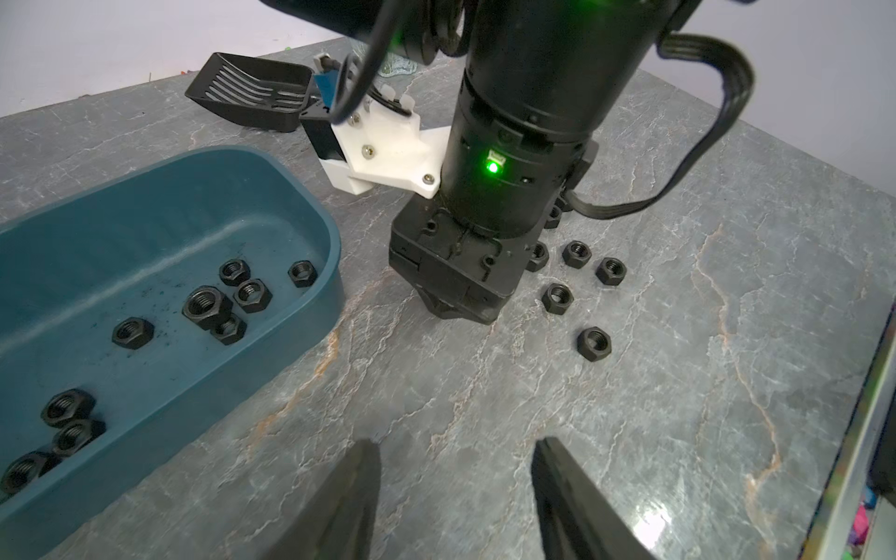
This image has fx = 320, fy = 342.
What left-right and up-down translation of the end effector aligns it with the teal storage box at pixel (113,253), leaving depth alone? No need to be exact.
left: 0.24 m / up: 0.00 m

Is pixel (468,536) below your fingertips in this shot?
yes

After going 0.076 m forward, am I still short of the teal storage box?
yes

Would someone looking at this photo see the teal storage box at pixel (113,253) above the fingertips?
yes

